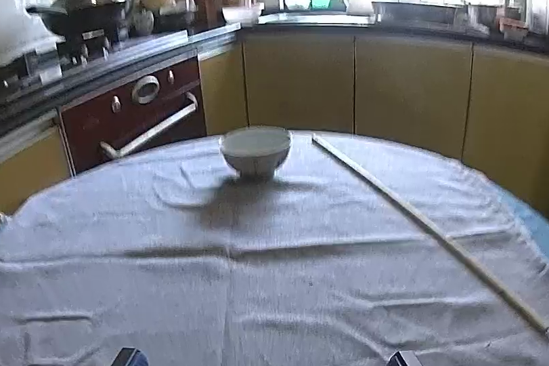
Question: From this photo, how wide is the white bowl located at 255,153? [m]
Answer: 0.102

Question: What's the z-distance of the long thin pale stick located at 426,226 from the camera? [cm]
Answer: 51.3

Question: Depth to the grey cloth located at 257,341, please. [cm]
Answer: 38.0

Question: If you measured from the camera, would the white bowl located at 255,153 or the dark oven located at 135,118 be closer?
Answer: white bowl

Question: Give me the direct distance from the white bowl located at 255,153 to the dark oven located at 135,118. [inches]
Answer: 18.3

